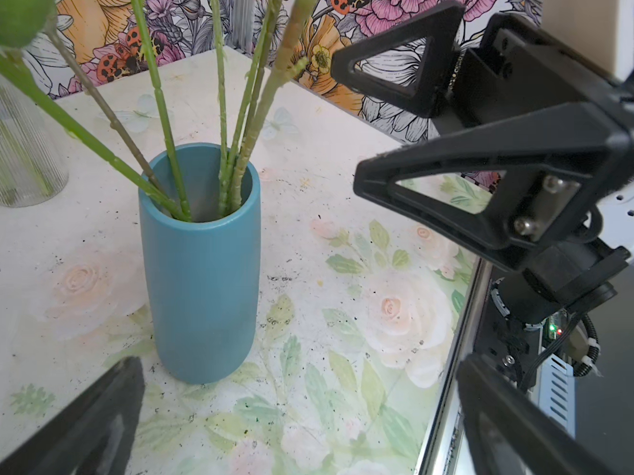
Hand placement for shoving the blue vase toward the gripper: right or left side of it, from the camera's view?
Left
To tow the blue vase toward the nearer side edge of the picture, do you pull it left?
Yes
